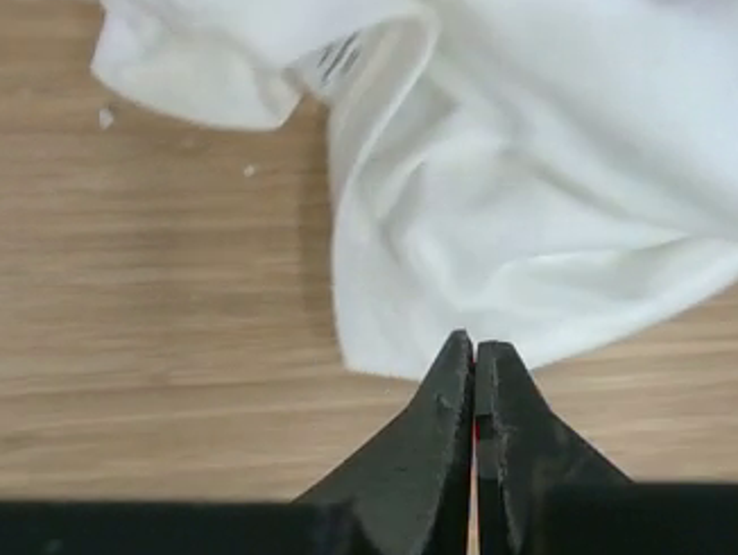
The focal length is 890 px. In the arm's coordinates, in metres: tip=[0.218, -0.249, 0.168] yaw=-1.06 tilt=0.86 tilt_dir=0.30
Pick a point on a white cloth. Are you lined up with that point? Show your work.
White cloth: at (637, 35)
Spot straight below the gripper: (381, 292)
Gap right in the picture ~ 0.059 m
Gap up in the picture ~ 0.071 m
Picture right, in the arm's axes = (cos(yaw), sin(yaw)) = (cos(-1.06), sin(-1.06)) = (0.489, -0.872)
Picture up, in the arm's axes = (-sin(yaw), cos(yaw)) = (0.872, 0.489)
Move = gap right * picture right + gap up * picture up = 0.059 * (0.489, -0.872) + 0.071 * (0.872, 0.489) = (0.091, -0.017) m
Goal = tip + move = (0.218, -0.249) + (0.091, -0.017) = (0.309, -0.266) m
Distance to move = sqrt(0.091**2 + (-0.017)**2) = 0.093 m
Lined up (within 0.02 m)? 0.093 >= 0.02, so no
